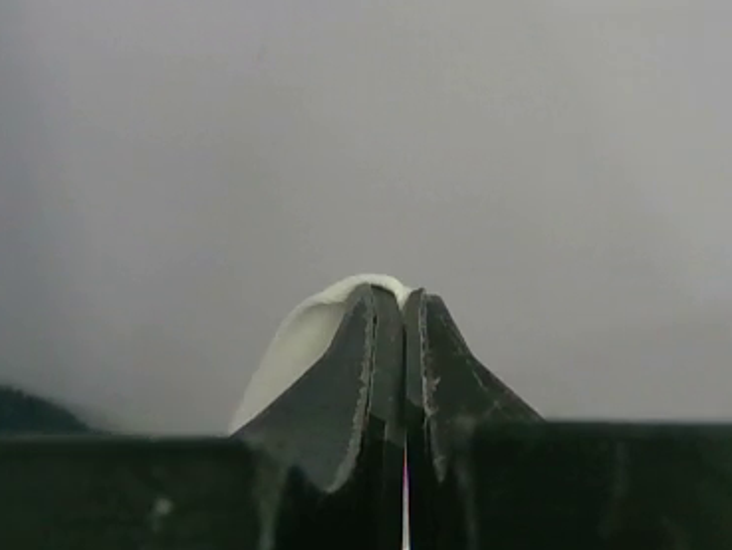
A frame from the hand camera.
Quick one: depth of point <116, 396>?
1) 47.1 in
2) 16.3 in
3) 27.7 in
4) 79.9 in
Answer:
3
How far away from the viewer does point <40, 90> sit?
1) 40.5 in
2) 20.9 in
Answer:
2
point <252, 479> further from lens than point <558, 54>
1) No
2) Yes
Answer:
1
